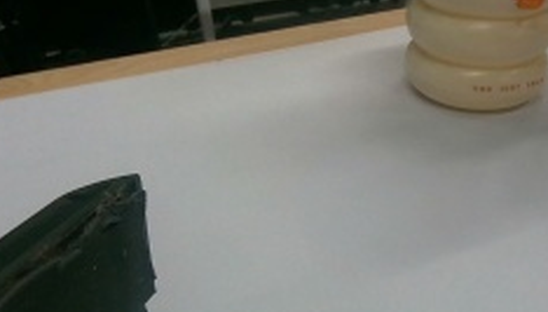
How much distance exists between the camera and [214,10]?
184.3 cm

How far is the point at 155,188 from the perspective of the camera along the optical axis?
0.981ft

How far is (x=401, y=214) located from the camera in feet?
0.842

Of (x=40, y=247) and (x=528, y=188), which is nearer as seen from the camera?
(x=40, y=247)

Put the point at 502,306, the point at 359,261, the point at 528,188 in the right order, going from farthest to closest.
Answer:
the point at 528,188 > the point at 359,261 > the point at 502,306

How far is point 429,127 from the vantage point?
0.323 m

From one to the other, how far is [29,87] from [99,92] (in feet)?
0.338

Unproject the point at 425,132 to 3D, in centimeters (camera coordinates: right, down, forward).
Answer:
(9.8, -1.5, 32.0)

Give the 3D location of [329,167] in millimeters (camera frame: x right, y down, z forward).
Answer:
(33, 7, 298)

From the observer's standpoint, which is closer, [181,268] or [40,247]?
[40,247]

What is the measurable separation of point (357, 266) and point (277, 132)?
13.0 centimetres

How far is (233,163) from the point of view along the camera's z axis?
0.312m

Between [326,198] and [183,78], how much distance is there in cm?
19.4

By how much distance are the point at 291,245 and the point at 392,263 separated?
0.050 meters

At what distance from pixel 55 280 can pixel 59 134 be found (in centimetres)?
31.5

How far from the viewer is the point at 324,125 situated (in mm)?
337

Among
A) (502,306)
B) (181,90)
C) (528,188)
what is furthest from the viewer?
(181,90)

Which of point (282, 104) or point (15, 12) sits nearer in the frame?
point (282, 104)

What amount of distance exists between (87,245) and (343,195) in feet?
0.691

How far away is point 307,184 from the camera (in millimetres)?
287

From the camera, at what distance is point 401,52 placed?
425 mm

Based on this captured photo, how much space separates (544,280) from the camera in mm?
209

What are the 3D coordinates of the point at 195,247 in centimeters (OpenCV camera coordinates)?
(-3.7, 4.5, 25.4)
